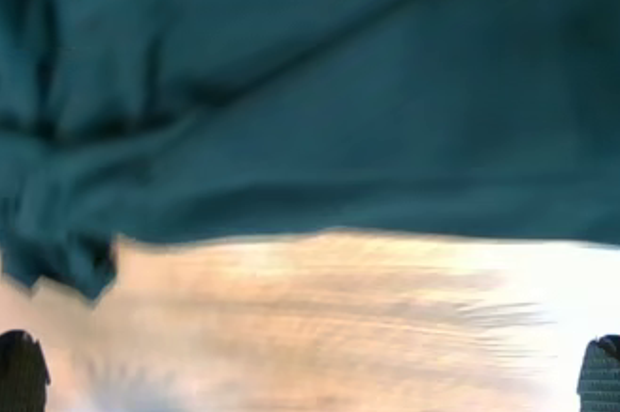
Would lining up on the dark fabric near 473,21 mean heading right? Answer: Yep.
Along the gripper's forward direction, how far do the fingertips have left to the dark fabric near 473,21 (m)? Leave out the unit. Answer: 0.13
